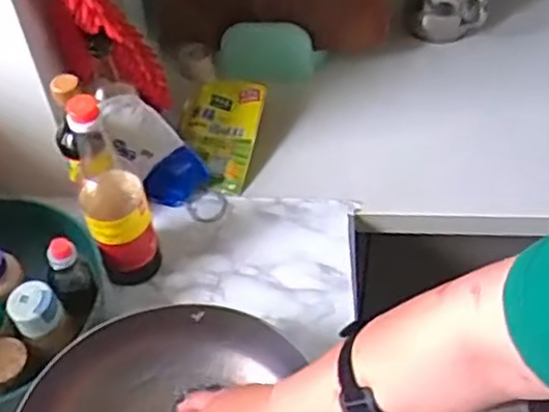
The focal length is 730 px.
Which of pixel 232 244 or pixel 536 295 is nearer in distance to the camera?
pixel 536 295

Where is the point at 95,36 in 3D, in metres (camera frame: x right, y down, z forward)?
(-0.216, -0.204, 0.868)

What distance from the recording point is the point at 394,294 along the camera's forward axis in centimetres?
110.8

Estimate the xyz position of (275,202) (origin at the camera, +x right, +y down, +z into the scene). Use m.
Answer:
(0.000, -0.004, 1.013)

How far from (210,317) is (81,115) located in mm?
256

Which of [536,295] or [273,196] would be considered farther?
[273,196]

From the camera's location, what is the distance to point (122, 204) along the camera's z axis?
0.868 m

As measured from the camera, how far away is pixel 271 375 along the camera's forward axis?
2.610 feet

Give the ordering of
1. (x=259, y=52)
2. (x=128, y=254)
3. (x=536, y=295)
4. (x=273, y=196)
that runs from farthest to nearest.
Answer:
(x=259, y=52), (x=273, y=196), (x=128, y=254), (x=536, y=295)

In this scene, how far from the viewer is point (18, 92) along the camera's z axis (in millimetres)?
942

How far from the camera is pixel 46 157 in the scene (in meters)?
0.990

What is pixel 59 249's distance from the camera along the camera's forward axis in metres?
0.784

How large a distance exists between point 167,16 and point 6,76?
0.706m

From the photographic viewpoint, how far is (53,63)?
0.888 m

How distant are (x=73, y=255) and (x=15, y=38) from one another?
0.939 ft

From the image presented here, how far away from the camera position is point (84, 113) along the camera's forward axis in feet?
2.440

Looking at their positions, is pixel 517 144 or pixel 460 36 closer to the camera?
pixel 517 144

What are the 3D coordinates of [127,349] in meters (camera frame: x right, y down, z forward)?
(-0.158, 0.154, 0.784)

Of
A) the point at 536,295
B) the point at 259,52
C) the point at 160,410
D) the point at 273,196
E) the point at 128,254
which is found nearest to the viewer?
the point at 536,295

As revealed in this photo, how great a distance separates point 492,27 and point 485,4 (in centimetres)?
4.8

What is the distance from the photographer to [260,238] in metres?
0.973

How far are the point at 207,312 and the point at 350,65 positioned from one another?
563mm

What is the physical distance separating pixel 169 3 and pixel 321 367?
112.2cm
